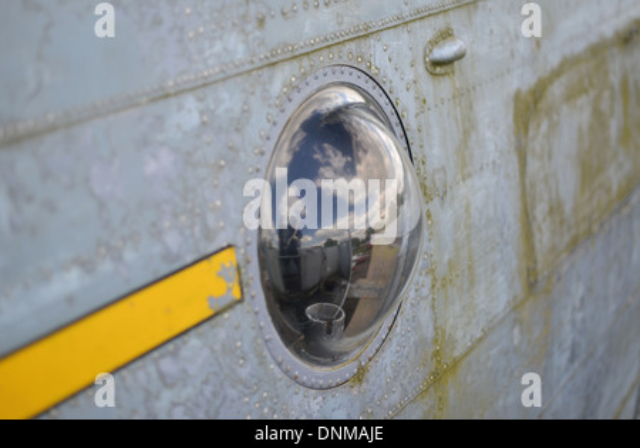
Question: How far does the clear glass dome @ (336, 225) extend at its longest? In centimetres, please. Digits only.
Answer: 48.0

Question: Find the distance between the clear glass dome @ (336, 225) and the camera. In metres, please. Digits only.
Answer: 1.629

